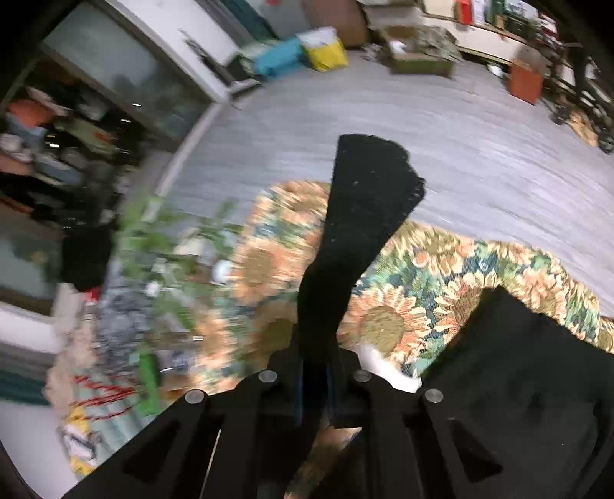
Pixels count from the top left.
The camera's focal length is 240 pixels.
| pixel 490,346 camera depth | 6.8 inches |
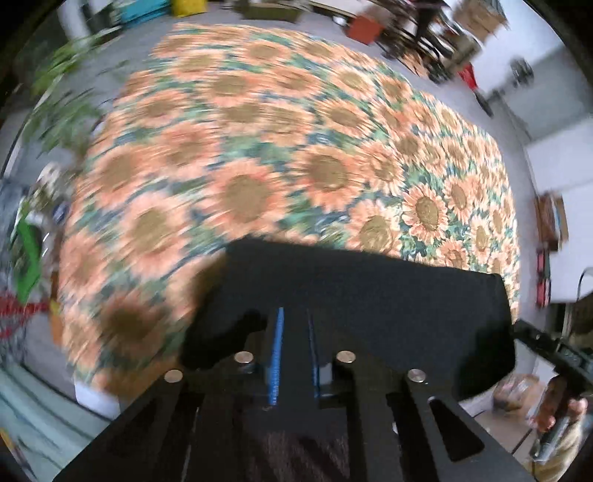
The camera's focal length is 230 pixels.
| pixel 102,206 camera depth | 7.0 inches |
